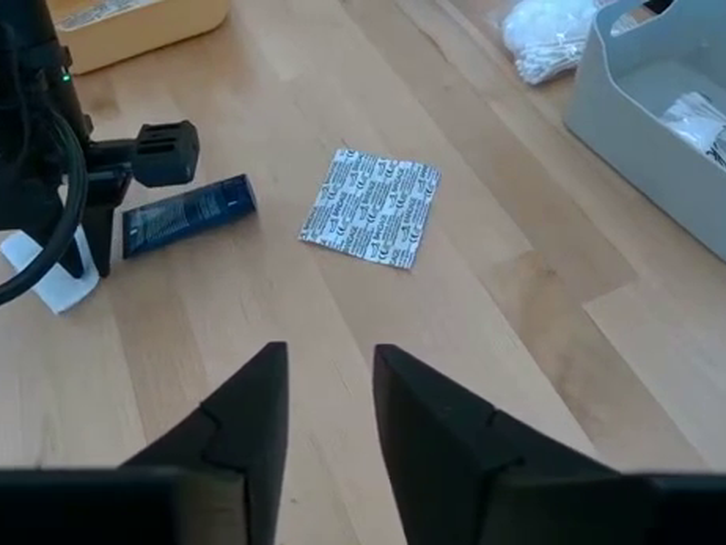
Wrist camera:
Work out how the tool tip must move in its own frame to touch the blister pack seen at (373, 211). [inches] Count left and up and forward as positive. [-2.0, -1.1, 10.6]
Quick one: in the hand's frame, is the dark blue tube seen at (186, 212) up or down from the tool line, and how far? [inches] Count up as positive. -1.1
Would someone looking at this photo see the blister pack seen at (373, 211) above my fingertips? yes
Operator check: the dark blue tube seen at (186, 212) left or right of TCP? left
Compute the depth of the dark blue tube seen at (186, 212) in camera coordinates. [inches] 14.4
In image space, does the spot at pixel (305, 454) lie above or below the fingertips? below
